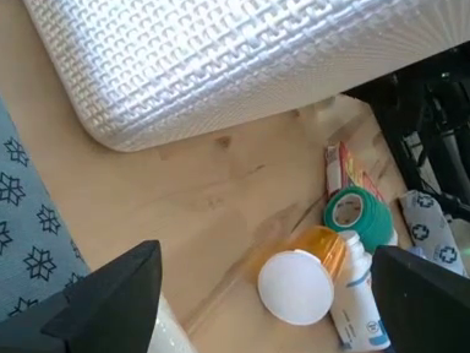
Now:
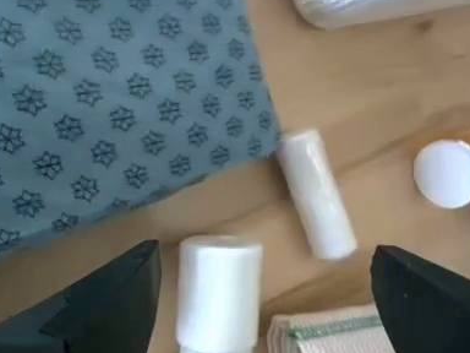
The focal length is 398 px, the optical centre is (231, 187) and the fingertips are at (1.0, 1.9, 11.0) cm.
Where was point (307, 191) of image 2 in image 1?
out of view
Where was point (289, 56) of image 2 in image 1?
[91, 189]
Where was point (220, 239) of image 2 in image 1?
out of view
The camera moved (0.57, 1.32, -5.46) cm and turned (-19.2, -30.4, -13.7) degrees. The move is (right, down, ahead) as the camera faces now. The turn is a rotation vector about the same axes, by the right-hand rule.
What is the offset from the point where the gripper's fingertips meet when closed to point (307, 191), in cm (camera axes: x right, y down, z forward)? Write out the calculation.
Match in image 1: out of view, so can't triangulate
Depth ≈ 20.2 cm
Right of the camera = (x − centre x) × depth / focal length = (307 − 231) × 20.2 / 398 = 3.9 cm
Down from the camera = (y − centre y) × depth / focal length = (191 − 187) × 20.2 / 398 = 0.2 cm
Offset = (right, down, depth) − fingertips = (3.9, 0.2, 20.2) − (1.0, 1.9, 11.0) = (2.9, -1.7, 9.2) cm
Between the fingers? no
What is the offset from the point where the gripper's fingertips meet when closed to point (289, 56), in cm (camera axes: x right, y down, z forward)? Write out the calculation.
Match in image 1: (91, 189)
Lens distortion: small
Without the rotation = (91, 189) rotated by (19.2, 30.4, 13.7) degrees = (327, 42)
Shift in x = 327 − 289 = 38 px
Pixels from centre = 327 − 231 = 96 px
Depth = (focal length × move right − pixels from centre × move ahead) / shift = (398 × 0.57 − 96 × (-5.46)) / 38 = (226.86 − (-524.16)) / 38 = 751.02 / 38 = 19.8 cm
Right of the camera = (x − centre x) × depth / focal length = (289 − 231) × 19.8 / 398 = 2.9 cm
Down from the camera = (y − centre y) × depth / focal length = (56 − 187) × 19.8 / 398 = -6.5 cm
Offset = (right, down, depth) − fingertips = (2.9, -6.5, 19.8) − (1.0, 1.9, 11.0) = (1.9, -8.4, 8.8) cm
Between the fingers? no
